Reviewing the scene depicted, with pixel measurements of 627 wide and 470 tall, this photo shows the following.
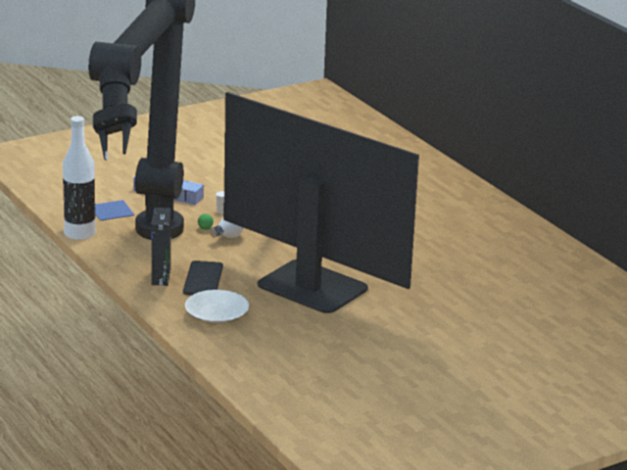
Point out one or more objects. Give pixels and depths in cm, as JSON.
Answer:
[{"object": "plate", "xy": [217, 305], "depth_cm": 423.7}, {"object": "monitor", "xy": [319, 201], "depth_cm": 420.0}]

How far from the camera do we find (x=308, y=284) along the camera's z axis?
430.3cm

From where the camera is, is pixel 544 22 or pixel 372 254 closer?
pixel 372 254

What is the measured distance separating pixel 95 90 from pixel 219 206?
9.270ft

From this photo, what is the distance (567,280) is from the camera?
14.480 ft

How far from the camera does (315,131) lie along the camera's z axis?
416.1cm

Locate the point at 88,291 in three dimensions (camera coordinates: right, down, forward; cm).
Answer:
(-71.1, 17.8, 590.3)

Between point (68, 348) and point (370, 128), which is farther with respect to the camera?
point (68, 348)

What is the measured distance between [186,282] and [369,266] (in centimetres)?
43.8

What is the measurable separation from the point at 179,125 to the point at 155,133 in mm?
697

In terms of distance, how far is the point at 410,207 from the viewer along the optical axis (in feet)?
13.356

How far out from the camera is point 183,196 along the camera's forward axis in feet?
15.445

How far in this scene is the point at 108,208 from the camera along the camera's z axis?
4667 mm

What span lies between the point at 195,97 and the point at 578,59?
309.3cm

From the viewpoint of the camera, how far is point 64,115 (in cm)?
713.9

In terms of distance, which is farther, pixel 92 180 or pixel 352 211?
pixel 92 180

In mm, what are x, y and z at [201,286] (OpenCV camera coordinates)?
(-259, 119, 4308)

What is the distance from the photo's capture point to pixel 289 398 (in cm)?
390.4
